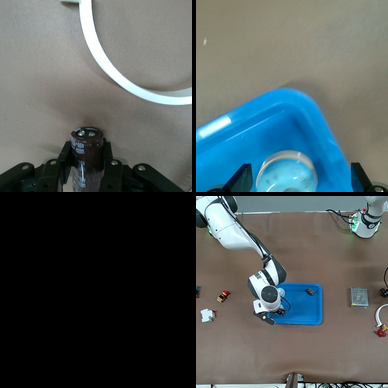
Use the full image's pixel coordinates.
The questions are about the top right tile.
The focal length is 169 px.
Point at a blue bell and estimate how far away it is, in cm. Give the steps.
Position in the image: (286, 180)
Endpoints: (256, 179), (317, 179)
Size in the image = 317 - 256 = 61 px
Actual size ~ 6.1 cm
Distance = focal length * actual size / size in the image = 169 * 6.1 / 61 = 16.9 cm
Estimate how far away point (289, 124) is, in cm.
18.2
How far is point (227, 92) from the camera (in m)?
0.174
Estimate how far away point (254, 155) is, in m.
0.183
